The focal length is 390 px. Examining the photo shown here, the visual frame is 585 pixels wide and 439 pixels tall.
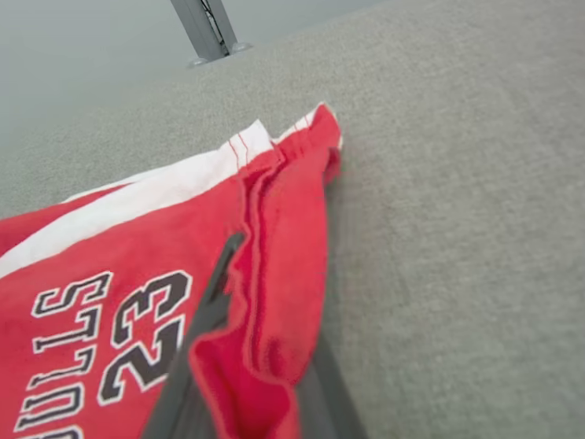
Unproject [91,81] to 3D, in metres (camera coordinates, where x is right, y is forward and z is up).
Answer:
(-0.315, 0.574, 0.217)

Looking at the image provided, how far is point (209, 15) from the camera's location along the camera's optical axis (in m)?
0.530

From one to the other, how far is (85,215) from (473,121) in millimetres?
169

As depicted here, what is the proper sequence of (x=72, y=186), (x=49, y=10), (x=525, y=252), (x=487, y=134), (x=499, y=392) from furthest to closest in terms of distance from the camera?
(x=49, y=10) → (x=72, y=186) → (x=487, y=134) → (x=525, y=252) → (x=499, y=392)

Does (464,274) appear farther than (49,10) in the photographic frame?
No

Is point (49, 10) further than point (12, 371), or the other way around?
point (49, 10)

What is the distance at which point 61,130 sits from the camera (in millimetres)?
282

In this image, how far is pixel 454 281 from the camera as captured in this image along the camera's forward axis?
12.0 cm

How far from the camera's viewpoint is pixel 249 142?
0.159 meters

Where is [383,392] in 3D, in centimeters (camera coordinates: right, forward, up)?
(2.4, 10.5, -4.7)

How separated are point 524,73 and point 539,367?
5.05 inches

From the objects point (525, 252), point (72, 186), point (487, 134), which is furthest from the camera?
point (72, 186)

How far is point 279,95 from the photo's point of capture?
0.214 meters

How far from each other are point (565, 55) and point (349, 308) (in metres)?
0.149

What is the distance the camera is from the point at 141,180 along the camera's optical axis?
0.556 ft

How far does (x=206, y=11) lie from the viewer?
20.75 inches

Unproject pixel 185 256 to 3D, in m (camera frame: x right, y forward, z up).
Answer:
(-0.037, 0.129, -0.012)

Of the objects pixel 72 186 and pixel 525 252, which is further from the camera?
pixel 72 186

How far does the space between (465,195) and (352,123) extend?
63 mm

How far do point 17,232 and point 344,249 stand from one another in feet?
0.498

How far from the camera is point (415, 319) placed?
11.5cm

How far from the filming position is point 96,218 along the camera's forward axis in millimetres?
161

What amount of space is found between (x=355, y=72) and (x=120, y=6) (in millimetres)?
454
